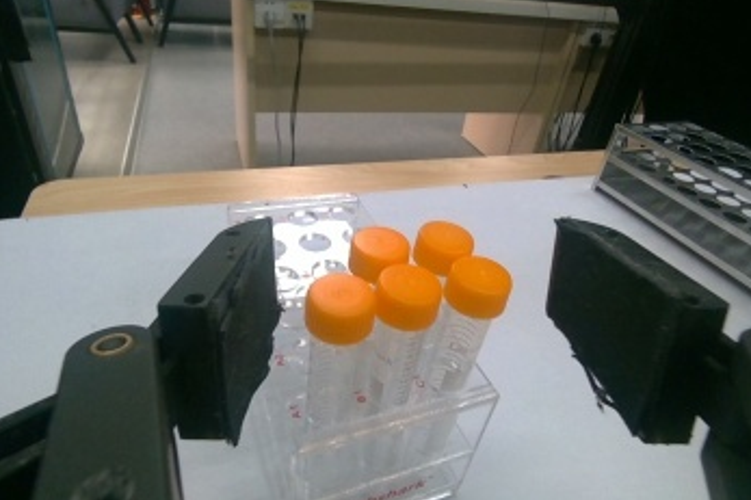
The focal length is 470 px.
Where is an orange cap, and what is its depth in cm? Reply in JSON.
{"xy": [340, 297], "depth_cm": 13.8}
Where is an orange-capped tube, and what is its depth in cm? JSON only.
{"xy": [379, 247], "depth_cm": 16.0}
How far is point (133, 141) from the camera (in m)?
2.028
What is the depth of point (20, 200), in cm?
123.0
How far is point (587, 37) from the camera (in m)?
1.662
